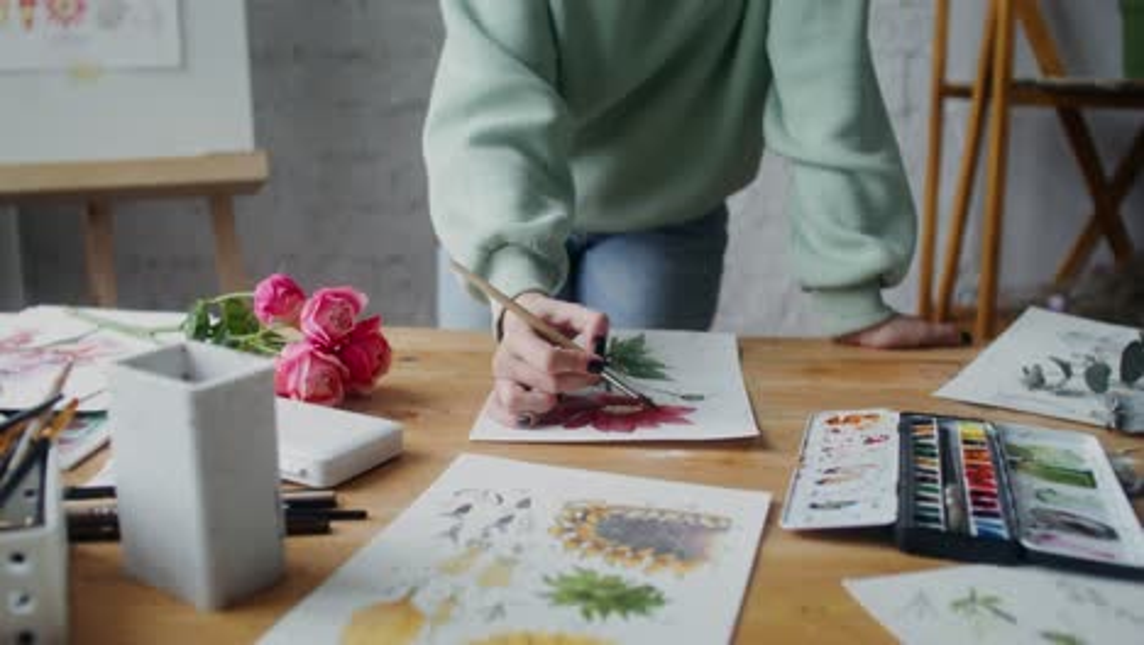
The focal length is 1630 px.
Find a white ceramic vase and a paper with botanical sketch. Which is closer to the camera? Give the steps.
White ceramic vase: at (196, 472), depth ≈ 105.4 cm
Paper with botanical sketch: at (661, 377), depth ≈ 149.8 cm
Comparison: 105.4 < 149.8
Closer: white ceramic vase
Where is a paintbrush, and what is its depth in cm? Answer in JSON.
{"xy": [546, 331], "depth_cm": 142.1}
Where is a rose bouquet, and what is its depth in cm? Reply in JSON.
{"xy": [299, 335], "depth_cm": 155.2}
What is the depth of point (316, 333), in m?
1.447
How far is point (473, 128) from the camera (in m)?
1.628
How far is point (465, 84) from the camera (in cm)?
164.4
